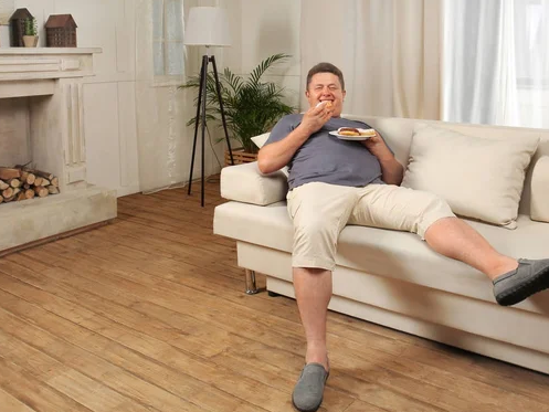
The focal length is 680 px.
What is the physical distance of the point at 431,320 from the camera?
2499 millimetres

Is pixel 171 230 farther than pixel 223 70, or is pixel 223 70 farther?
pixel 223 70

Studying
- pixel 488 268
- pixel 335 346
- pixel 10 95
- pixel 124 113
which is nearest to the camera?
pixel 488 268

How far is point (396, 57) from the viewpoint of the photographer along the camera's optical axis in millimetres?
4721

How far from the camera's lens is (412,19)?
459 centimetres

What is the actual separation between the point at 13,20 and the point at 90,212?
119 centimetres

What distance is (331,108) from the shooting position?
9.67 ft

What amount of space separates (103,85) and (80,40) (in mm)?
358

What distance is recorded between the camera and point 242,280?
334 cm

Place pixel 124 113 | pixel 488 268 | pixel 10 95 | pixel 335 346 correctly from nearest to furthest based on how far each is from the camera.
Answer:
1. pixel 488 268
2. pixel 335 346
3. pixel 10 95
4. pixel 124 113

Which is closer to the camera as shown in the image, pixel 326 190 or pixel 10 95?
pixel 326 190

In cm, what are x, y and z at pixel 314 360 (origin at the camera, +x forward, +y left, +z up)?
(227, -13, -52)

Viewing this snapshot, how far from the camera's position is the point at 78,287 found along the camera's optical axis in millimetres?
3269

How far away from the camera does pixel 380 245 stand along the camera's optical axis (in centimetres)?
252

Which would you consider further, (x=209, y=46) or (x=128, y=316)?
(x=209, y=46)

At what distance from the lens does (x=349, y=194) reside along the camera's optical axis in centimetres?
265

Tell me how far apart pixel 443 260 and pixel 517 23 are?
243 centimetres

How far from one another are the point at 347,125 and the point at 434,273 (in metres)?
0.93

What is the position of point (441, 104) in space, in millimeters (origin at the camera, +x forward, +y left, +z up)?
(4606, -1130, 688)

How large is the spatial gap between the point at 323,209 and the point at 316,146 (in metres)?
0.44

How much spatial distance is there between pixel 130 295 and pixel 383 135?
1.40 metres

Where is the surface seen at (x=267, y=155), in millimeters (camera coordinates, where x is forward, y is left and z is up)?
(2921, 28, 217)

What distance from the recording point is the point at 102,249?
3858 millimetres
